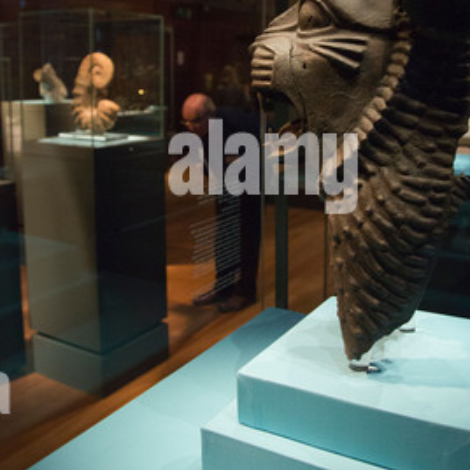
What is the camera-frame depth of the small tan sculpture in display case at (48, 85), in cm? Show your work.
Edges: (38, 68), (60, 102)
Actual size parallel to the image plane ~ 16.7 cm
Size in pixels = sqrt((60 - 38)**2 + (102 - 68)**2) = 40 px
Focal length ~ 650 px
Depth = focal length * actual size / size in pixels = 650 * 16.7 / 40 = 271.4 cm
